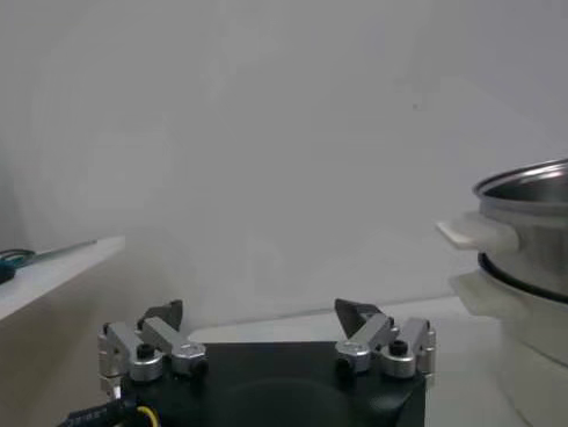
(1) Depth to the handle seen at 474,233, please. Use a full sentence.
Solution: From the lens, the handle seen at 474,233 is about 0.321 metres away.
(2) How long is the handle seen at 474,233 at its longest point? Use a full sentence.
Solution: Based on the photo, the length of the handle seen at 474,233 is estimated at 0.073 metres.
